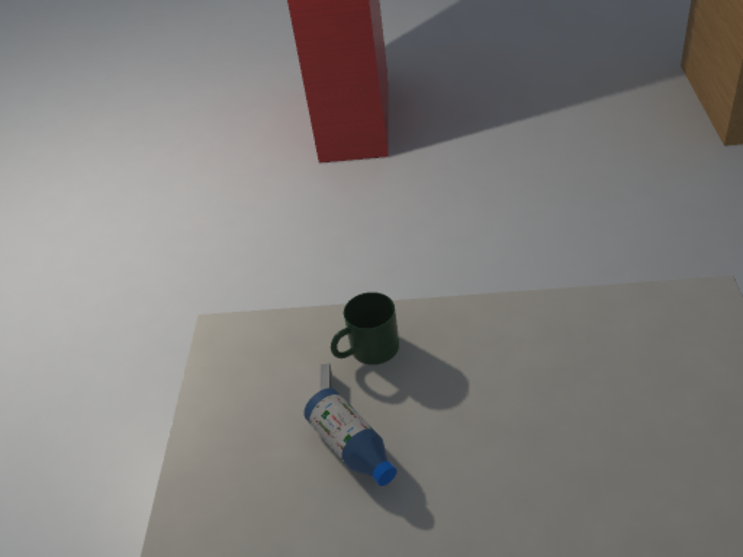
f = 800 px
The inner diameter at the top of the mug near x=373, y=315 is 0.073 meters.
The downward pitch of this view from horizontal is 43°.
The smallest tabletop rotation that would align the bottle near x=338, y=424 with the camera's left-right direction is 53°.
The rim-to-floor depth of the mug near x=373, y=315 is 0.075 meters.
